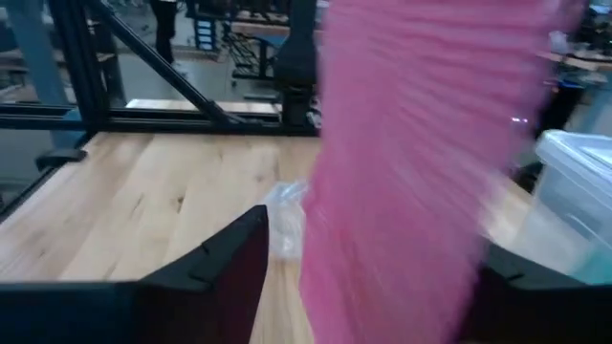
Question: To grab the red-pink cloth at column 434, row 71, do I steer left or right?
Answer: Right

